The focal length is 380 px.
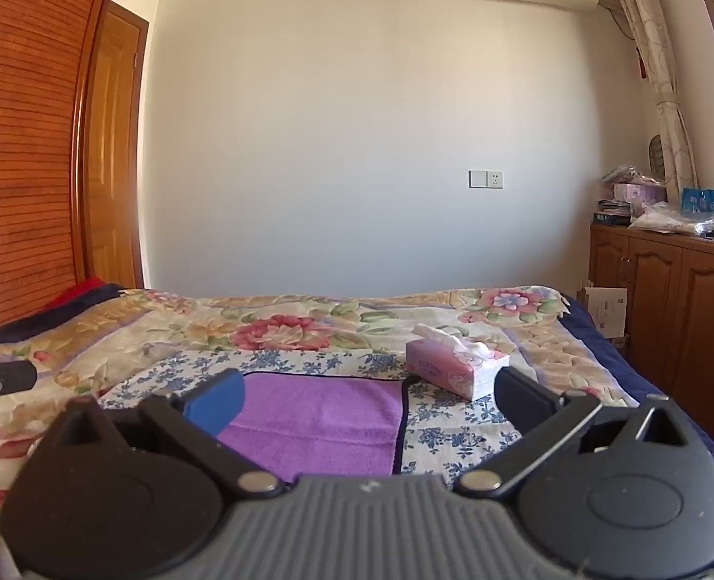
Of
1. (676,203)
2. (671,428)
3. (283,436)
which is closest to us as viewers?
(671,428)

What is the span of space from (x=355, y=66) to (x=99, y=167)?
1420 millimetres

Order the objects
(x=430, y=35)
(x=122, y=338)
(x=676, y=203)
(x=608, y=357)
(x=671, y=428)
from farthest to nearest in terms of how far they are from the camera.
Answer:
(x=430, y=35) → (x=676, y=203) → (x=122, y=338) → (x=608, y=357) → (x=671, y=428)

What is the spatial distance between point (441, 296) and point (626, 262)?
3.116 feet

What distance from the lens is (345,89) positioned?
1679 millimetres

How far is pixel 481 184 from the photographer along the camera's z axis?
5.588ft

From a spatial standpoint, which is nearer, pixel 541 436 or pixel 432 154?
pixel 541 436

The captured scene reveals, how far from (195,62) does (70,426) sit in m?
2.284

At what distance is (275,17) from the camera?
1.618m

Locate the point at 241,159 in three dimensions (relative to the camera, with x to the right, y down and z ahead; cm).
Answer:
(-60.6, -67.6, 182.3)

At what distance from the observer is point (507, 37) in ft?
4.923

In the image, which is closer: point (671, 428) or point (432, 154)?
point (671, 428)

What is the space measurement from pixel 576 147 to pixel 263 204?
1636mm

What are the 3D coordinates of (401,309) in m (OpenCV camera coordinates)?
(0.121, 0.054, 1.038)

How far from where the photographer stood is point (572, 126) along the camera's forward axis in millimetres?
1561

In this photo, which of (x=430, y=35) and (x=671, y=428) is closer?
(x=671, y=428)

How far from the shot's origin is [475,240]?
5.797ft

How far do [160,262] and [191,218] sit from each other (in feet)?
1.137

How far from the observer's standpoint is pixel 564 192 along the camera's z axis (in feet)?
5.402

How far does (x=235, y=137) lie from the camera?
1800 mm

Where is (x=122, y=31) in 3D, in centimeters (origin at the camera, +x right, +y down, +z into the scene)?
(-136.9, -146.0, 146.8)

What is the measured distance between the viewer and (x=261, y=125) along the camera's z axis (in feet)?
5.811

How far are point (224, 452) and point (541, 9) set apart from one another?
89.54 inches
